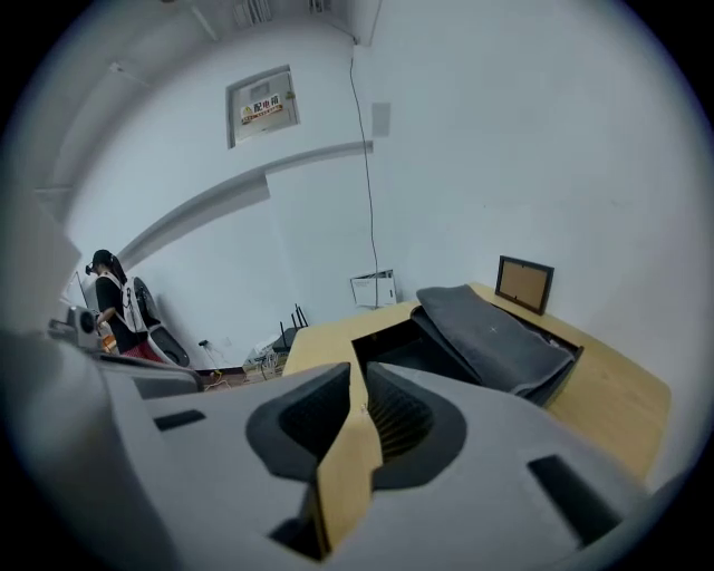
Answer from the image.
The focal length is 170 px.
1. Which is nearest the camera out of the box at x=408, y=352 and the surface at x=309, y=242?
the box at x=408, y=352
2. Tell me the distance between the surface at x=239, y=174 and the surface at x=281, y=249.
about 0.540 m
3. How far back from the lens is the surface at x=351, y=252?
about 1.032 m
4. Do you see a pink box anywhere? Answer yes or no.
no
